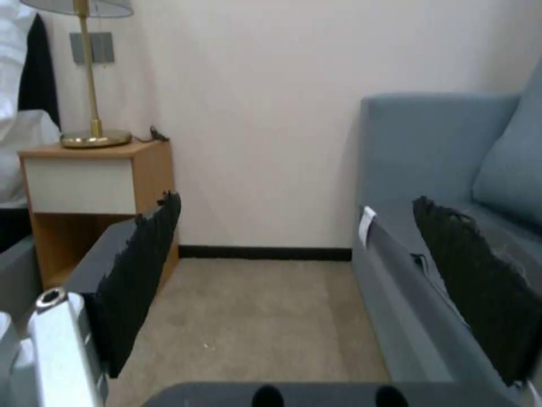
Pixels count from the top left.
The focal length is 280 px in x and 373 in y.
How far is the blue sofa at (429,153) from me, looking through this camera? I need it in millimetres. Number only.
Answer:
1009
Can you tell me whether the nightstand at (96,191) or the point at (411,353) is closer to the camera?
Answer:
point at (411,353)
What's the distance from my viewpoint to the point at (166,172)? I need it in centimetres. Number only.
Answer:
117.3
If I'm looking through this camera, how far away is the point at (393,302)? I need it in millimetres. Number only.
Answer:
687
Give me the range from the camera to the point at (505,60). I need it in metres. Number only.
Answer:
1.094
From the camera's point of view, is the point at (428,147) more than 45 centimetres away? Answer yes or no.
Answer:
yes
